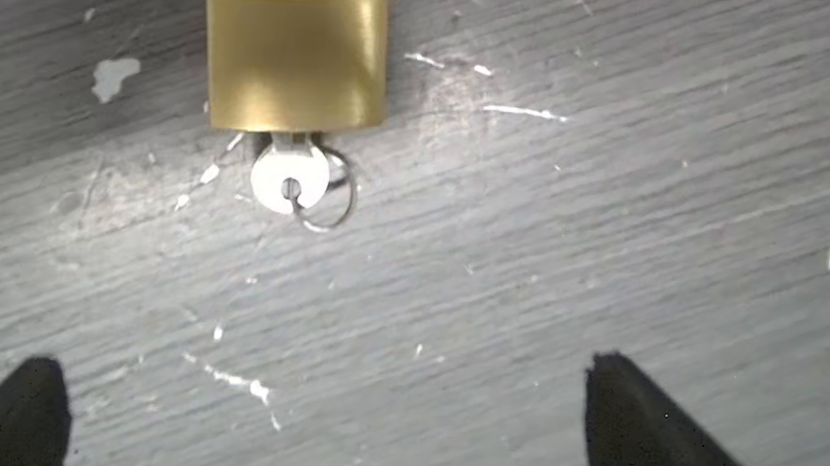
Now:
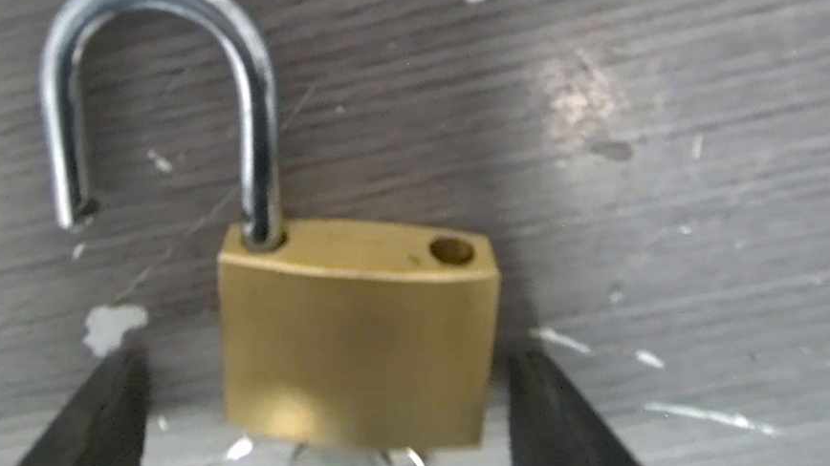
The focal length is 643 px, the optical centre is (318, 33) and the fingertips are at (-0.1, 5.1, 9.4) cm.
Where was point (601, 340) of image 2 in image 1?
[451, 58]
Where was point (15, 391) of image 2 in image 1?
[39, 139]
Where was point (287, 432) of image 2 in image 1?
[255, 123]
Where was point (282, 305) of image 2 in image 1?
[251, 21]
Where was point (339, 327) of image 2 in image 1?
[291, 34]
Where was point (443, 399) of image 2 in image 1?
[361, 85]
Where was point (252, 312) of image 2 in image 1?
[231, 30]
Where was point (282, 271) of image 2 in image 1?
out of view
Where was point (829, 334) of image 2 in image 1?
[590, 41]
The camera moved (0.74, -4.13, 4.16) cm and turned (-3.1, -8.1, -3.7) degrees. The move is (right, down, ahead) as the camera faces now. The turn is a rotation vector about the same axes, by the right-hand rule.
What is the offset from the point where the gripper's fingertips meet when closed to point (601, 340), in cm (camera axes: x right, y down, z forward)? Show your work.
Match in image 1: (451, 58)
Lens distortion: small
Corrected for the turn = (451, 58) rotated by (3.1, 8.1, 3.7) degrees = (548, 35)
Disparity in y = 35 - 340 = -305 px
Pixels from centre = 35 - 33 = 2 px
Depth = (focal length · move down - pixels from centre · move ahead) / disparity = (643 · (-4.13) - 2 · 4.16) / (-305) = (-2655.59 - 8.32) / (-305) = -2663.91 / (-305) = 8.7 cm
Right of the camera ≈ 3.9 cm
Down from the camera ≈ 3.9 cm
From the fingertips = (right, down, depth) - fingertips = (3.9, 3.9, 8.7) - (-0.1, 5.1, 9.4) = (4.0, -1.2, -0.7) cm
Between the fingers? maybe
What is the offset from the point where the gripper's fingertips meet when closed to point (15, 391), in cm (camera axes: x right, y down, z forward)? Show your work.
Match in image 1: (39, 139)
Lens distortion: small
Corrected for the turn = (39, 139) rotated by (3.1, 8.1, 3.7) degrees = (138, 85)
Disparity in y = 85 - 391 = -306 px
Pixels from centre = 85 - 33 = 52 px
Depth = (focal length · move down - pixels from centre · move ahead) / disparity = (643 · (-4.13) - 52 · 4.16) / (-306) = (-2655.59 - 216.32) / (-306) = -2871.91 / (-306) = 9.4 cm
Right of the camera ≈ -4.5 cm
Down from the camera ≈ 4.9 cm
From the fingertips = (right, down, depth) - fingertips = (-4.5, 4.9, 9.4) - (-0.1, 5.1, 9.4) = (-4.4, -0.2, 0.0) cm
Between the fingers? maybe
